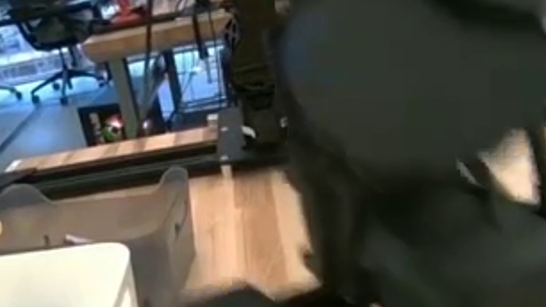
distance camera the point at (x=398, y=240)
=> Approx. 20.2 cm.
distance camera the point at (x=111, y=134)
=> Approx. 254.5 cm.
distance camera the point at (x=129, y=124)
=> Approx. 207.4 cm.
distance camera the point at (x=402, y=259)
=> Approx. 19.9 cm.
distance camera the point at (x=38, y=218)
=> Approx. 56.9 cm.
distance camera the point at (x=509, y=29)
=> Approx. 16.6 cm.
